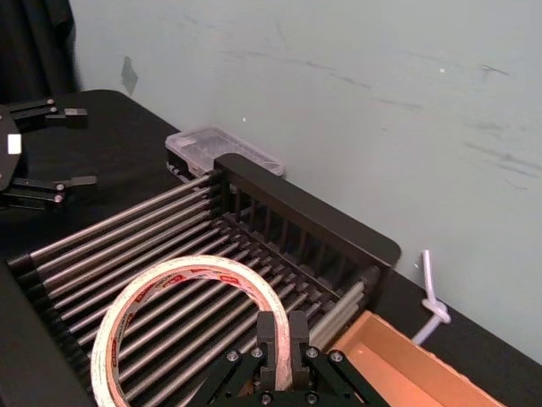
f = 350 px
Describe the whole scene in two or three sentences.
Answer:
A black gripper at the bottom of the view is at the edge of a roll of pale tape with red markings, in front of a black rack of parallel metal rods. An open orange-brown box is at the lower right, and a clear plastic case sits behind the rack. Everything is on a black surface against a scuffed light grey wall.
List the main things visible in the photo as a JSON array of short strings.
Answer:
["roll of tape", "black gripper", "black rack with metal rods", "orange-brown open box", "clear plastic case", "pale lilac stick-like object", "black tabletop", "light grey wall", "black mechanical part at the left edge", "dark curtain-like fabric"]
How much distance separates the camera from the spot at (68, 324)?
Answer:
That's 12 inches.
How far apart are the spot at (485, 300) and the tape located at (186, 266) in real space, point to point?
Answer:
It comes to 12 inches.
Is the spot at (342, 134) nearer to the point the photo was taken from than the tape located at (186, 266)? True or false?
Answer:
false
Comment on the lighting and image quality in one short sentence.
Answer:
The scene is adequately lit, but the image is slightly soft and grainy, with little detail in the black areas.
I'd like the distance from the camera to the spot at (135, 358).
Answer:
The spot at (135, 358) sits about 11 inches away.
